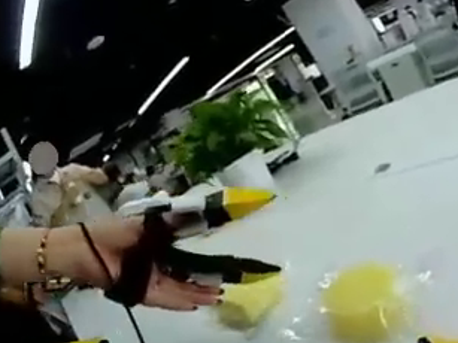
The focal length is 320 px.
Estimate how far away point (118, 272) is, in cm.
27.2
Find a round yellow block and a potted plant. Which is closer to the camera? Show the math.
Round yellow block: at (366, 307), depth ≈ 25.6 cm
Potted plant: at (233, 128), depth ≈ 86.3 cm
Compare the depths: 25.6 < 86.3
Answer: round yellow block
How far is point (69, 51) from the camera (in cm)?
281.6
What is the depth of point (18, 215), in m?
1.922
